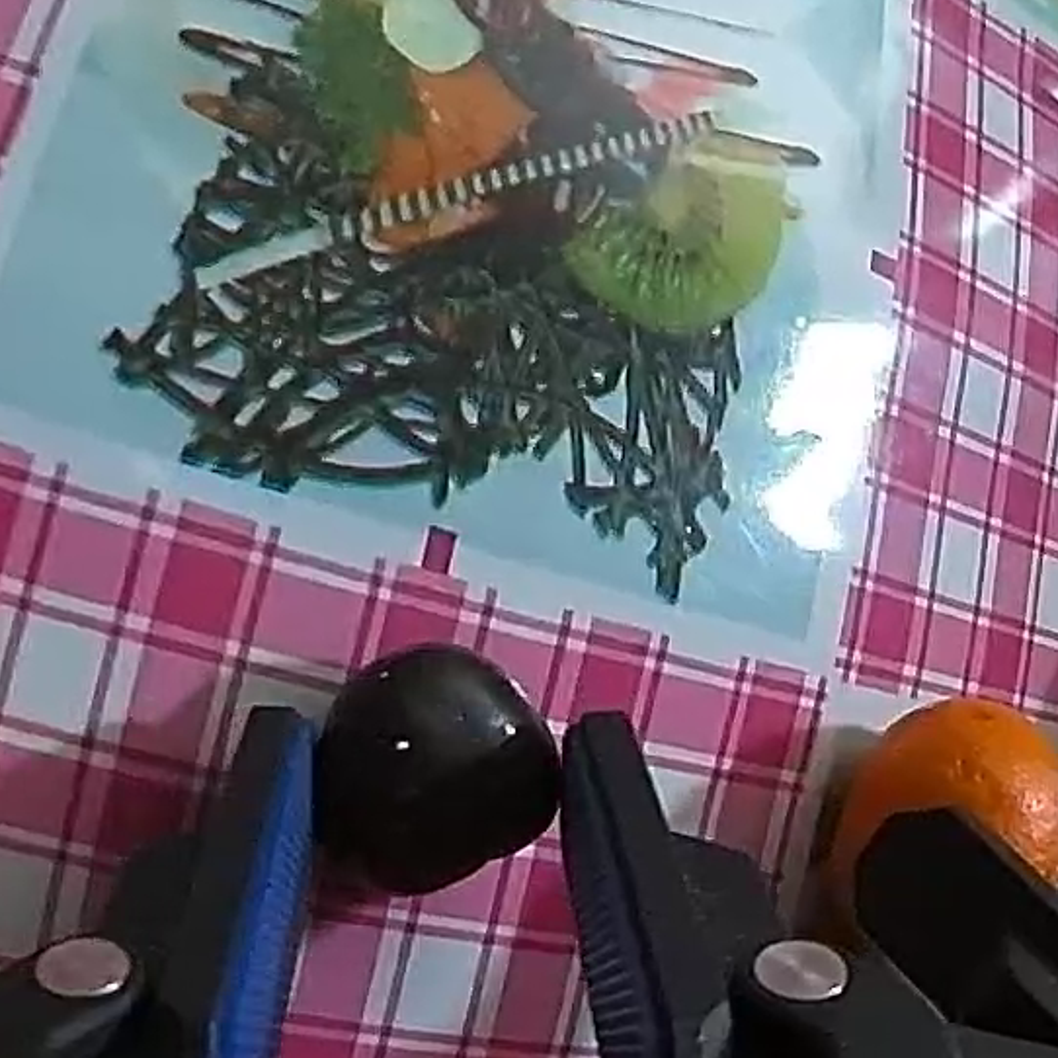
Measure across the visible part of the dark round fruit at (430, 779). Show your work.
Actual span ≈ 2.5 cm
Opposite edges: (370, 666), (479, 869)
Apparent span = √((479 - 370)² + (869 - 666)²) = 230 px
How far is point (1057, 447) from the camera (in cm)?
18.2
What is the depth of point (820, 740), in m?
0.16
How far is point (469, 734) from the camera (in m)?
0.12
